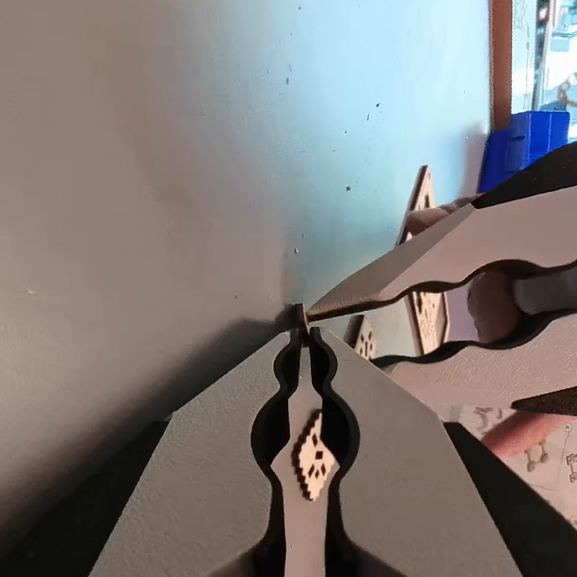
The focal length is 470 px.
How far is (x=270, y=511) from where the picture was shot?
7.0cm

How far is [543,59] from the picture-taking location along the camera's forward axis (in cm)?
521.7

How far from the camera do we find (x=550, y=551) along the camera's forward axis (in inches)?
2.43

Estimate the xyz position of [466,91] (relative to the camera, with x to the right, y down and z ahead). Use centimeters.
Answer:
(18.4, -19.3, 51.7)

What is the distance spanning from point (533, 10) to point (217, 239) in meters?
1.359

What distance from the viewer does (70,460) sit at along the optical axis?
0.275 ft

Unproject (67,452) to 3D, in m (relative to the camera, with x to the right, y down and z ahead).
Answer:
(-0.041, 0.031, 0.083)

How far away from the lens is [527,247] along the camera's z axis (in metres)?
0.157

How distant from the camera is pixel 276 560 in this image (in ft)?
0.222

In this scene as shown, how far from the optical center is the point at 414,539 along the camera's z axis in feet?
0.211

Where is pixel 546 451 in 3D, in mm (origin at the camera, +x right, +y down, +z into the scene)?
(265, 168, 443)

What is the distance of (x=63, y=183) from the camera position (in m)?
0.089

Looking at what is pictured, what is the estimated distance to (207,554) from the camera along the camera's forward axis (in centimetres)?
6.3
